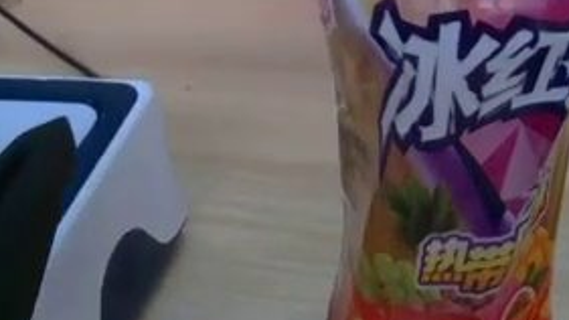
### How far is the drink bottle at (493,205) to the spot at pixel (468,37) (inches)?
1.6 inches

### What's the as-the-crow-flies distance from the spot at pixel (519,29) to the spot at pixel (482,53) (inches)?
0.3 inches

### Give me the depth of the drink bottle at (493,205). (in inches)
5.4 inches

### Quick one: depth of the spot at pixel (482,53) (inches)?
4.5 inches

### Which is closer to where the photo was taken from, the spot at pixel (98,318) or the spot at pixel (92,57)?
The spot at pixel (98,318)

